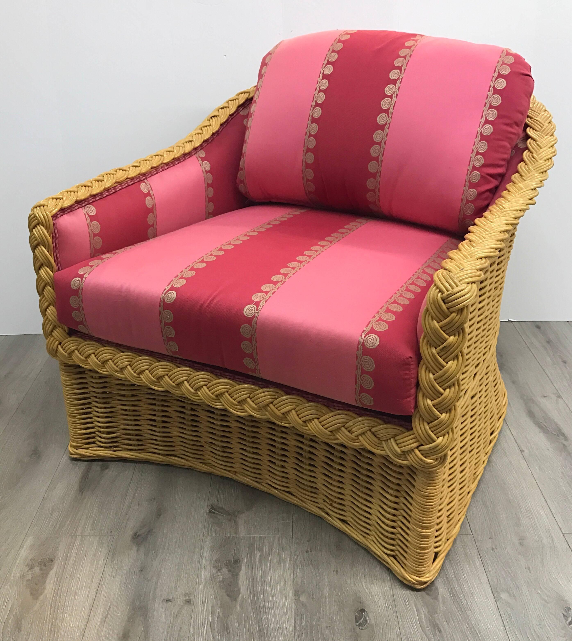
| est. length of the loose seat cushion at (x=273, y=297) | 0.67 m. |
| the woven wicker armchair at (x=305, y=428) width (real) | 0.87 m. |
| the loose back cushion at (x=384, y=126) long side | 0.57 m. |
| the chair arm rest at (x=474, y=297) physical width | 0.11 m. |
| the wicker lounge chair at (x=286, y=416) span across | 0.91 m. |
